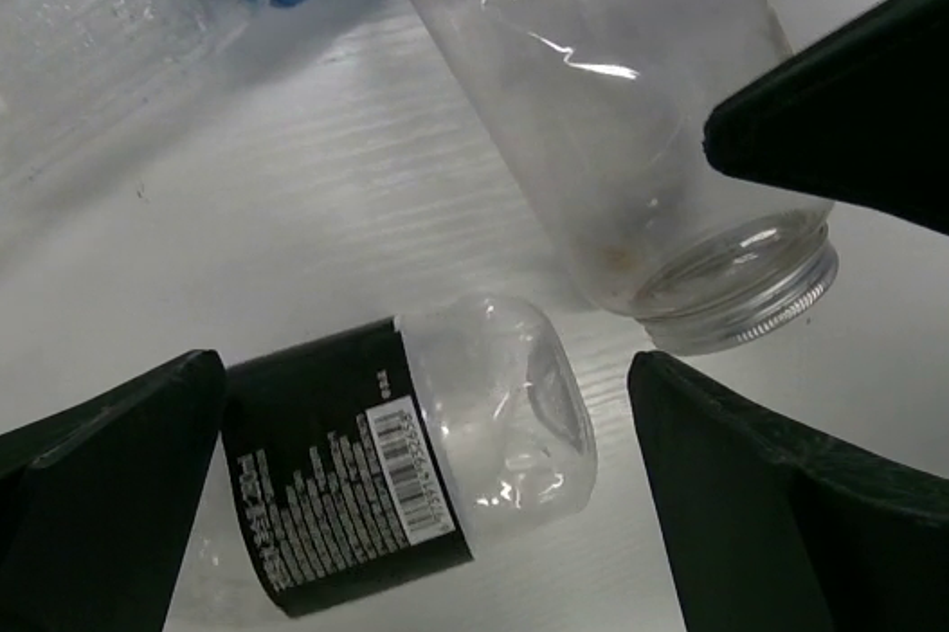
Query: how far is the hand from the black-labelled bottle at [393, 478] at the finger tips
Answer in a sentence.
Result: The black-labelled bottle at [393, 478] lies roughly 2.4 cm from the fingertips.
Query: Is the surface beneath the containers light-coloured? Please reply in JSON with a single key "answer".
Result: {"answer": "yes"}
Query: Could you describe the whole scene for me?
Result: Clear containers lie on a pale surface, seen from close up. One has a dark printed wrapper and another ends in a silvery ridged rim, while more clear plastic shows at the top left. Dark, pointed gripper fingers reach in from the left and right edges.
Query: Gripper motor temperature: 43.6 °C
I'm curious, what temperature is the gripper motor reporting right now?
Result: 43.6 °C
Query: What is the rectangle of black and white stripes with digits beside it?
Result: A barcode
